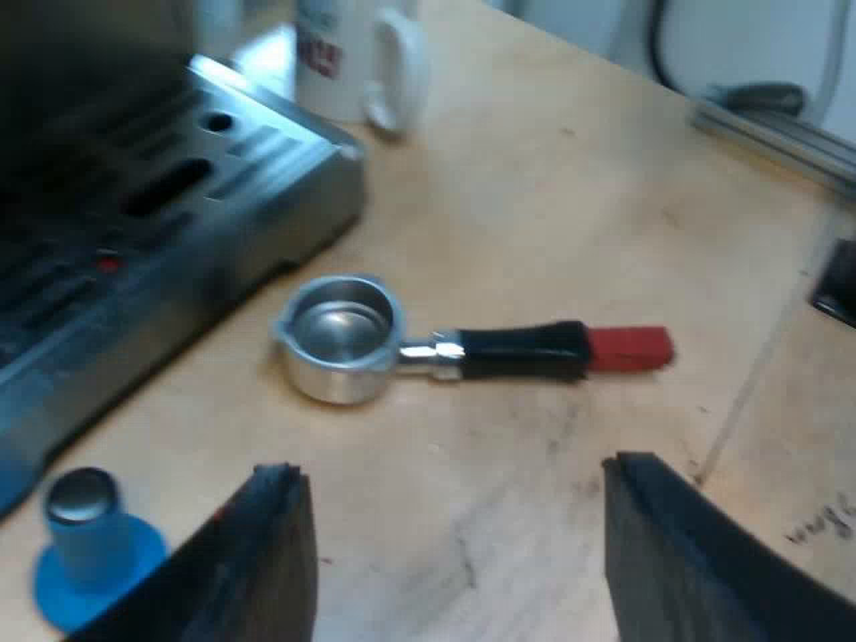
Query: The blue tamper is where the round metal cup has to end up. Which way does it move, left or right?
Result: left
Query: With an aperture of 100 mm, is the gripper wide enough for the round metal cup?
Result: yes
Query: To put the blue tamper where the white mug is, should it go right or left in the photo?
Result: right
Query: Which direction in the image, down or up, should the white mug be moved toward the round metal cup?
Result: down
Query: The blue tamper is fixed in place. Closer to the camera or farther from it: which way does the white mug have to go to reach it?
Result: closer
